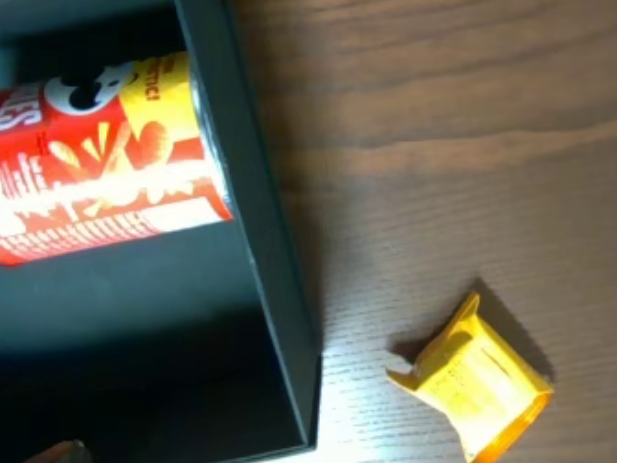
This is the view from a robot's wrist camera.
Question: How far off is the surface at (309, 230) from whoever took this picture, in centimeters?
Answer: Its depth is about 29.3cm.

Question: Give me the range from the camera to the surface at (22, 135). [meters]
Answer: 0.220m from the camera.

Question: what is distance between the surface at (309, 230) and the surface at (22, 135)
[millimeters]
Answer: Roughly 127mm.

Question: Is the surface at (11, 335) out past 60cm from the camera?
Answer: No.

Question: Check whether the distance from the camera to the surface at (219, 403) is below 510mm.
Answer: Yes.

